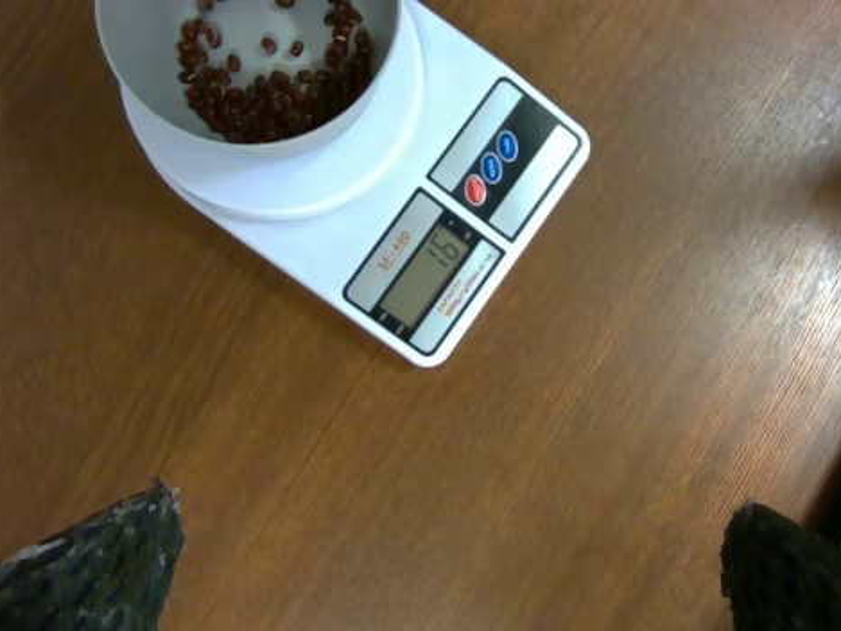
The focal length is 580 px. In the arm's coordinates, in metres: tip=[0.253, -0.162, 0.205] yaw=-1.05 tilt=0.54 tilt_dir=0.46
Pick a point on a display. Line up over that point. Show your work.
Display: pixel (434, 262)
Going straight down, the gripper lands at: (443, 420)
Error right in the picture ≈ -0.005 m
Error up in the picture ≈ 0.081 m
Picture right, in the arm's axes = (cos(yaw), sin(yaw)) = (cos(-1.05), sin(-1.05)) = (0.498, -0.867)
Picture up, in the arm's axes = (-sin(yaw), cos(yaw)) = (0.867, 0.498)
Move = error right × picture right + error up × picture up = -0.005 × (0.498, -0.867) + 0.081 × (0.867, 0.498) = (0.068, 0.045) m
Goal = tip + move = (0.253, -0.162) + (0.068, 0.045) = (0.321, -0.117) m
Length of the move = √(0.068² + 0.045²) = 0.082 m
Lined up before moving (within 0.02 m)? 0.082 ≥ 0.02, so no
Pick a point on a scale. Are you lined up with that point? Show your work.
Scale: pixel (395, 217)
Going straight down, the gripper lands at: (443, 420)
Error right in the picture ≈ -0.026 m
Error up in the picture ≈ 0.102 m
Picture right, in the arm's axes = (cos(yaw), sin(yaw)) = (cos(-1.05), sin(-1.05)) = (0.498, -0.867)
Picture up, in the arm's axes = (-sin(yaw), cos(yaw)) = (0.867, 0.498)
Move = error right × picture right + error up × picture up = -0.026 × (0.498, -0.867) + 0.102 × (0.867, 0.498) = (0.075, 0.073) m
Goal = tip + move = (0.253, -0.162) + (0.075, 0.073) = (0.328, -0.089) m
Length of the move = √(0.075² + 0.073²) = 0.105 m
Lined up (within 0.02 m)? 0.105 ≥ 0.02, so no
